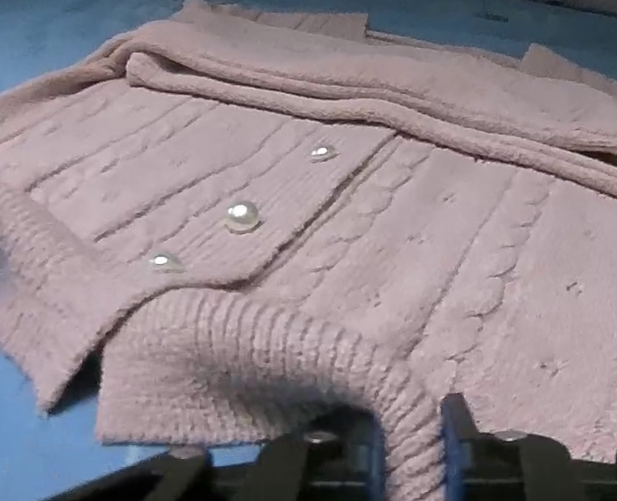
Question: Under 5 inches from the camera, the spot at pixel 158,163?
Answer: No

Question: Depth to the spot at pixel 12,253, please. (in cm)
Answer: 17.3

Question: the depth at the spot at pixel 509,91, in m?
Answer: 0.359

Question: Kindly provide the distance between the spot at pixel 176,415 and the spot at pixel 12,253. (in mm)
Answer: 76

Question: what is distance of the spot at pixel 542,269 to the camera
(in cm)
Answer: 23.1

